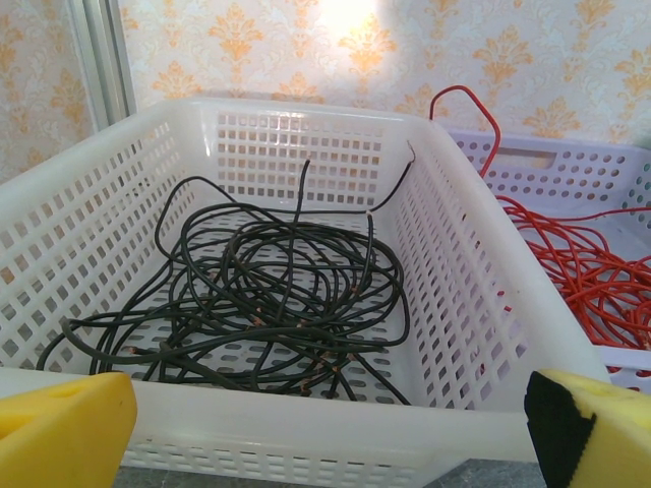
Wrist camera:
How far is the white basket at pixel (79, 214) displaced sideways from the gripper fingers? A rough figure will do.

6 in left

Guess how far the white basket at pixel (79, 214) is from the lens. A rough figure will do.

10 in

